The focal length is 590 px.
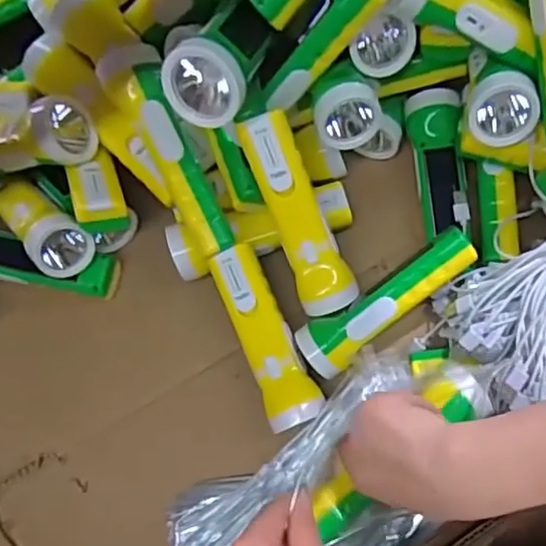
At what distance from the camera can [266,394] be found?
511mm

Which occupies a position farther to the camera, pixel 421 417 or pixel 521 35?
pixel 521 35

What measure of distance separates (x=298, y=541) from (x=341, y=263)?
0.261 meters

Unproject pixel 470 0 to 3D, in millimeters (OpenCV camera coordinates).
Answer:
(139, -183, 435)

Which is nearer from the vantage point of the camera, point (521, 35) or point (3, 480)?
point (521, 35)

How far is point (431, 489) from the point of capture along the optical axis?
304 millimetres

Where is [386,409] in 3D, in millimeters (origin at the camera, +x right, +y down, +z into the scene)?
(68, 82, 344)

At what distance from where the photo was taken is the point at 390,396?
35.9 centimetres

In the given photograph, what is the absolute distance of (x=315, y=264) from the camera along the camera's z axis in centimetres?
51.9

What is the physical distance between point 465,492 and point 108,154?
0.433 meters

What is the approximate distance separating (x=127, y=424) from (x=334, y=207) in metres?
0.288

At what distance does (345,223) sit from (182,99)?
0.186m

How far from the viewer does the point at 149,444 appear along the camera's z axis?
59.4 centimetres

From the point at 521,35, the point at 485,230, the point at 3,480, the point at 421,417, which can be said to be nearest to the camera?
the point at 421,417

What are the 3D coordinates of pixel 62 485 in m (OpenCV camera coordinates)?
(-0.195, 0.203, 0.566)

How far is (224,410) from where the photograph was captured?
618 millimetres

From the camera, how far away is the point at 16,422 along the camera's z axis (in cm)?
60.0

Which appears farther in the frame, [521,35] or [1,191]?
[1,191]

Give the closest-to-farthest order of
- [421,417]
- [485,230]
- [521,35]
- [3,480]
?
[421,417]
[521,35]
[485,230]
[3,480]

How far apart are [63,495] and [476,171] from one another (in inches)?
19.02

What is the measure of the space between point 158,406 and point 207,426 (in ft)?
0.177

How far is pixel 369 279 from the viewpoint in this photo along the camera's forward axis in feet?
1.829

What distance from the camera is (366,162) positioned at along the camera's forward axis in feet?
1.956
